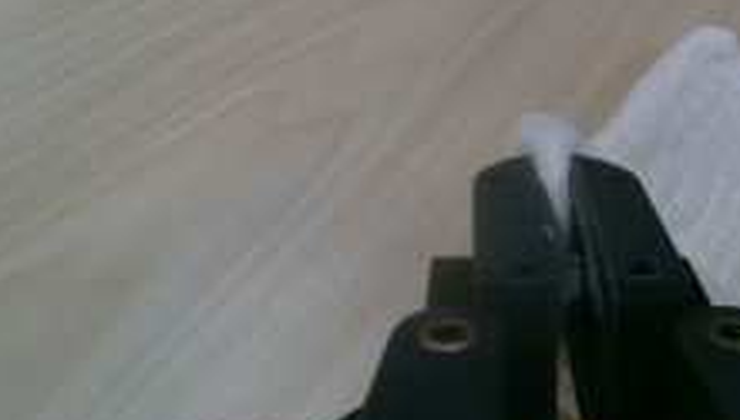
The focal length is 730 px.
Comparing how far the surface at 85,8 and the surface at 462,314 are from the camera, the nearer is the surface at 462,314.
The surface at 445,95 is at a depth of 24.4 centimeters.
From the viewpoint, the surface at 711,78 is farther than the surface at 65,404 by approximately 8.0 centimeters.
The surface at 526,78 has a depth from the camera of 25.7 centimeters.
